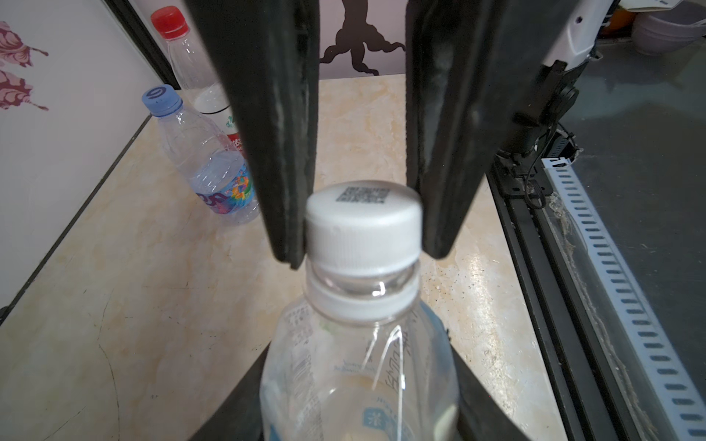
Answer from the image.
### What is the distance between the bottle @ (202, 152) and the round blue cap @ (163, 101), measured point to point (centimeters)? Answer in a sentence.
The direct distance between the bottle @ (202, 152) and the round blue cap @ (163, 101) works out to 5.8 centimeters.

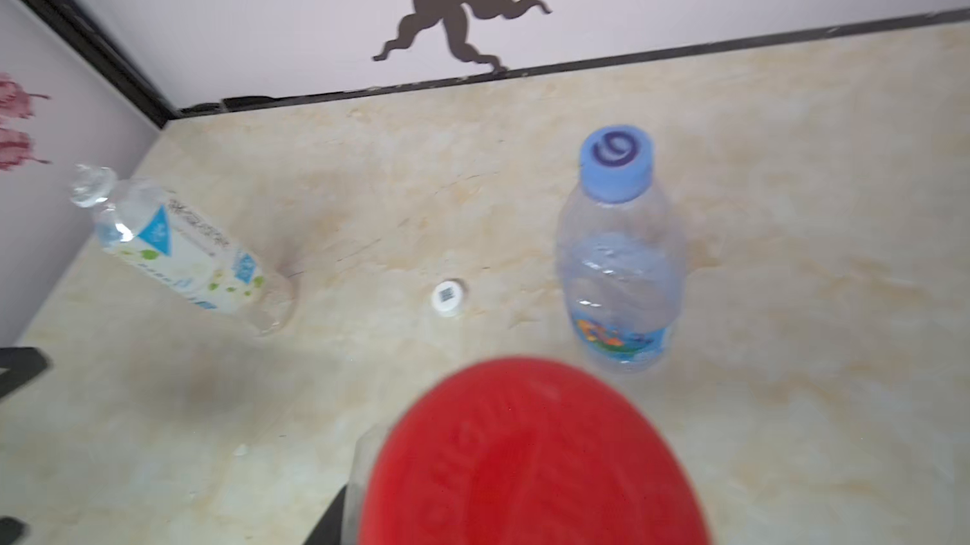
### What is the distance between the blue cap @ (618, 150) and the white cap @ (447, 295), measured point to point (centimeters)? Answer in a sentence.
The direct distance between the blue cap @ (618, 150) and the white cap @ (447, 295) works out to 24.0 centimeters.

